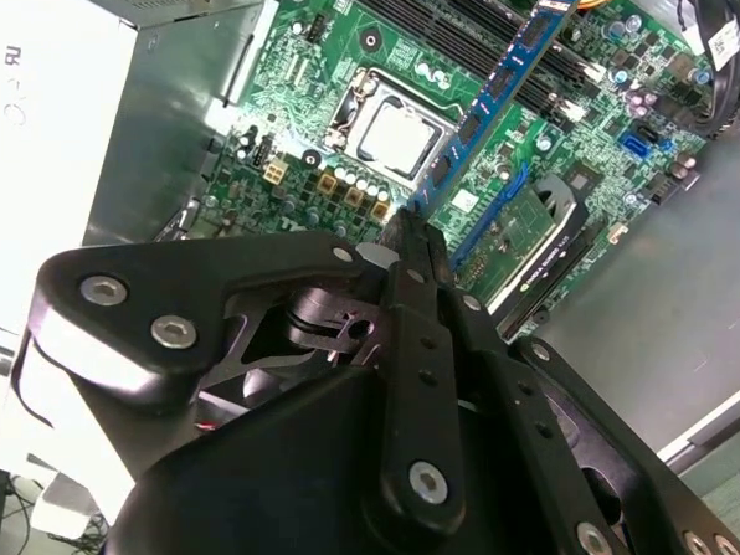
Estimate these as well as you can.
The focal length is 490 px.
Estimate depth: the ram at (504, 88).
about 16.0 centimeters
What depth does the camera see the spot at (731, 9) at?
about 19.1 centimeters
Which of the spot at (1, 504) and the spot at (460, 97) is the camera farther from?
the spot at (1, 504)
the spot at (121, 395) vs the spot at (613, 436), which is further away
the spot at (613, 436)
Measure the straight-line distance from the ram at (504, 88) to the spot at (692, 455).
about 16.0 centimeters
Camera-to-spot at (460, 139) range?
about 17.2 centimeters
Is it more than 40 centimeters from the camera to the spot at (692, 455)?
nope
